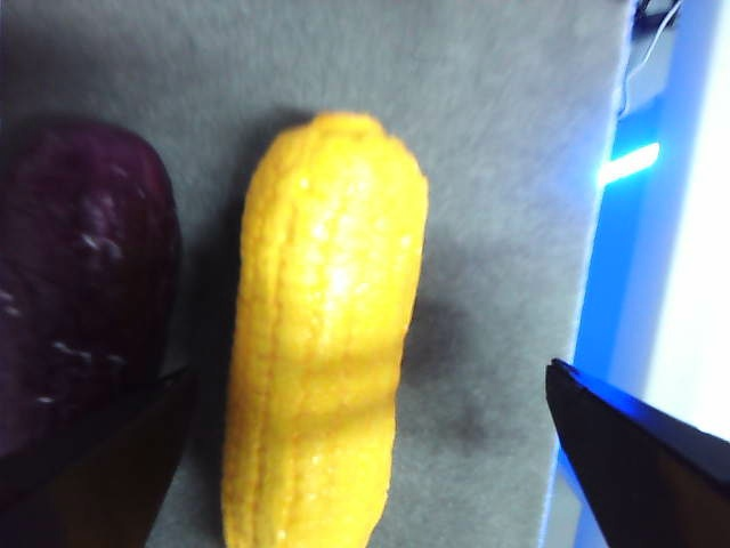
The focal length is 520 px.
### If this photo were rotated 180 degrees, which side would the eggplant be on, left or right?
right

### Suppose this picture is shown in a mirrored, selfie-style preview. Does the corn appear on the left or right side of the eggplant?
left

